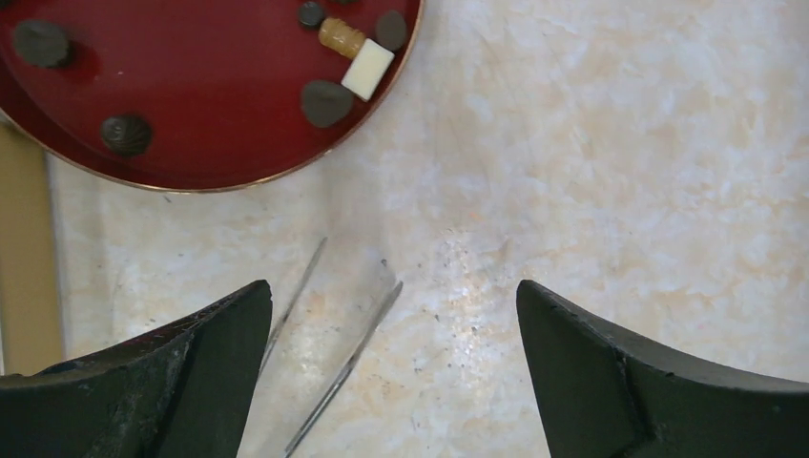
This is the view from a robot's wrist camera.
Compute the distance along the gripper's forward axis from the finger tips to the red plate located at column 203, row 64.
Still 0.191 m.
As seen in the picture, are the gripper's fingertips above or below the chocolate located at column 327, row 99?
The gripper's fingertips appear below the chocolate located at column 327, row 99 in the picture.
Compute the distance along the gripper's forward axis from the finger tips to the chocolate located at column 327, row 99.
Still 0.164 m.
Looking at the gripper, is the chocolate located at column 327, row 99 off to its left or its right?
Confirmed: left.
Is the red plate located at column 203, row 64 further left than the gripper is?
Yep.
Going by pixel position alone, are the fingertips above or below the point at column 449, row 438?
The fingertips appear above the point at column 449, row 438 in the photo.
